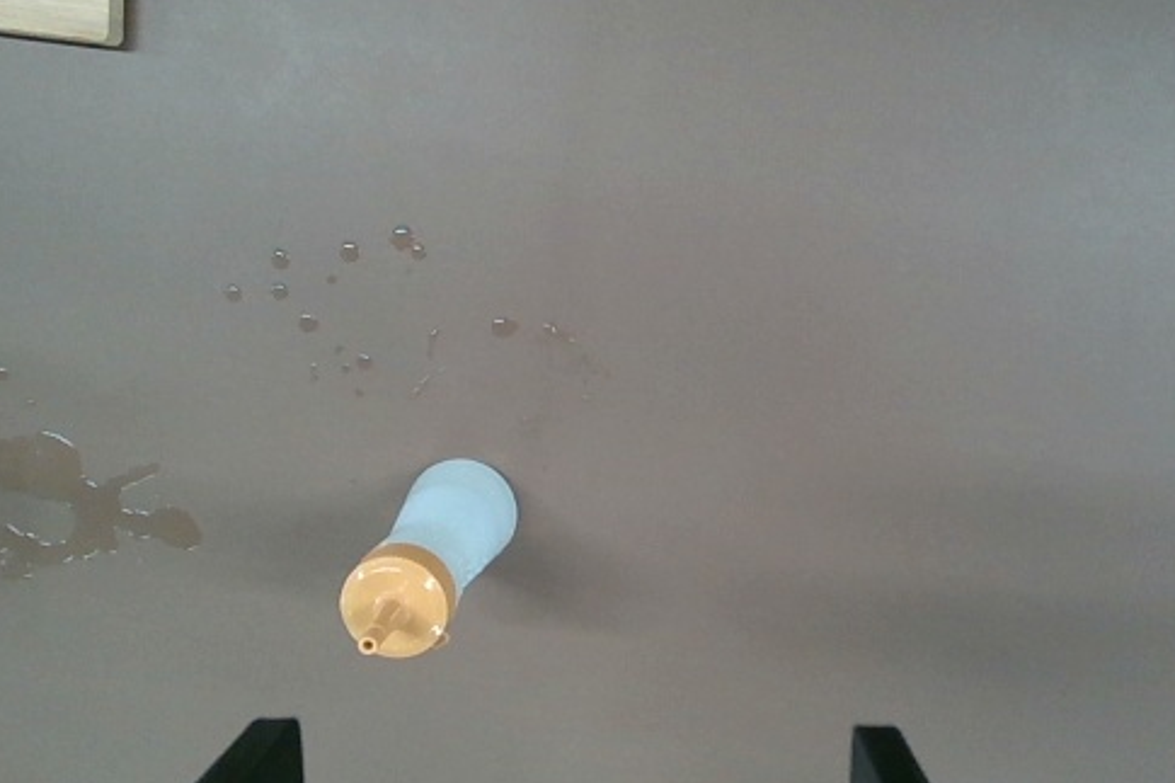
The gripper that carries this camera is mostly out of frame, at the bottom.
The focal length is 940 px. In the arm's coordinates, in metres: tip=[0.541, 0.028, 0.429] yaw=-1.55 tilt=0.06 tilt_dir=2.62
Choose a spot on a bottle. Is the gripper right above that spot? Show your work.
Bottle: at (454, 527)
Going straight down, the gripper lands at: (641, 385)
Gap right in the image ≈ -0.100 m
Gap up in the image ≈ -0.063 m
Image right, in the arm's axes = (cos(yaw), sin(yaw)) = (cos(-1.55), sin(-1.55)) = (0.021, -1.000)
Image up, in the arm's axes = (-sin(yaw), cos(yaw)) = (1.000, 0.021)
Move = gap right * image right + gap up * image up = -0.100 * (0.021, -1.000) + (-0.063) * (1.000, 0.021) = (-0.065, 0.099) m
New position = tip + move = (0.541, 0.028) + (-0.065, 0.099) = (0.476, 0.127) m
Distance to move = sqrt((-0.065)^2 + 0.099^2) = 0.118 m
Lined up (within 0.02 m)? 0.118 >= 0.02, so no
